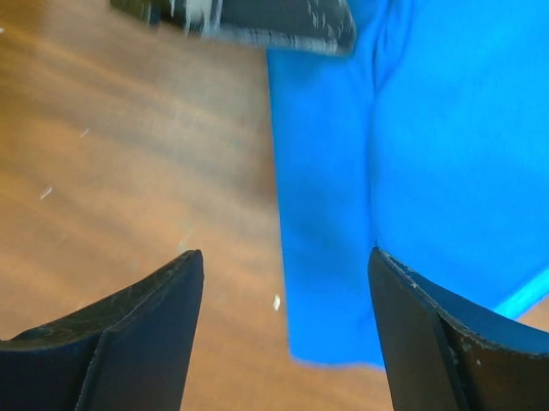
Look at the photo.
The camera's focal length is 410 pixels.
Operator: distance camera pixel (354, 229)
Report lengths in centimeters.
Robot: 22.4
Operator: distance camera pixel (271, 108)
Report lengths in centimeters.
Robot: 20.9
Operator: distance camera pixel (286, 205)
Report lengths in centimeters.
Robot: 22.4
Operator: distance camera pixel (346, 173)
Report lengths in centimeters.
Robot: 21.4
